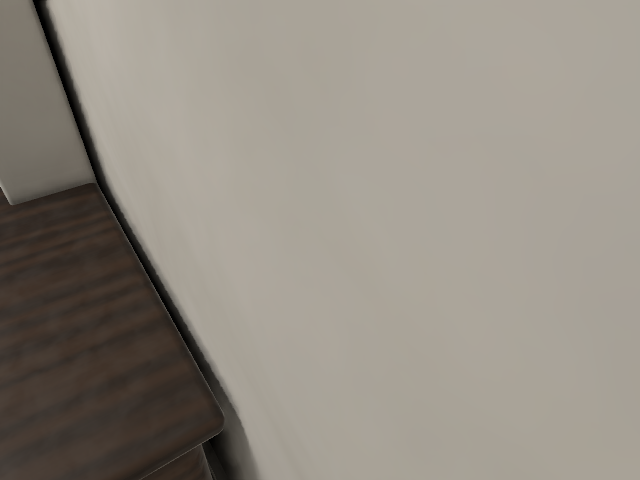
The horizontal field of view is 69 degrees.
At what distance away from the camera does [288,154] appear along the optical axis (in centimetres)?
26.7

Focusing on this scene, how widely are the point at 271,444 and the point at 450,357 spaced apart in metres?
0.50

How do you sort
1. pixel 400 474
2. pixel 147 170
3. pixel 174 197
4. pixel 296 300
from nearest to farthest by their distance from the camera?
1. pixel 400 474
2. pixel 296 300
3. pixel 174 197
4. pixel 147 170

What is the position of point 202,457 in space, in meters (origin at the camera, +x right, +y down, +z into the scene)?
(-0.231, 0.427, 0.907)

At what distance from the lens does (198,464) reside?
89.0cm

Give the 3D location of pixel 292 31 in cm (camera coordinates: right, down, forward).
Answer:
(-1.3, -9.8, 21.7)

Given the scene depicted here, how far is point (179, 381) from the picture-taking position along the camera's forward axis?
2.603 feet

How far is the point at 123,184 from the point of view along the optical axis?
93.3 centimetres

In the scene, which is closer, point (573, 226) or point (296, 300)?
point (573, 226)

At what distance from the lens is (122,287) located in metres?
0.94

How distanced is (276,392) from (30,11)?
90.3cm

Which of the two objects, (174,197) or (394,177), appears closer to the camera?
(394,177)

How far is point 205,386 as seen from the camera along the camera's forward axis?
79.5cm

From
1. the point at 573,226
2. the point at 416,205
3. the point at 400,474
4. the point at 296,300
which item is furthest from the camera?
the point at 296,300

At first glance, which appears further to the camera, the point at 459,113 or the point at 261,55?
the point at 261,55

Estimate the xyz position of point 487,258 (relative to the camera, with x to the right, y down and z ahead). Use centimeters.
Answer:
(6.0, 0.7, 16.5)

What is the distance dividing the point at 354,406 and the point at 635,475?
0.20m

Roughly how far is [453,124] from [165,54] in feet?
1.04

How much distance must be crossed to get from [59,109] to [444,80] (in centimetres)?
111.7

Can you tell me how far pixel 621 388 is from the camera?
0.14 m

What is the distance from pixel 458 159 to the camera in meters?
0.16

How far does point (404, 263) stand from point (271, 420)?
1.424 ft

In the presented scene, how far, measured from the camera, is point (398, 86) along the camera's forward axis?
0.17 metres
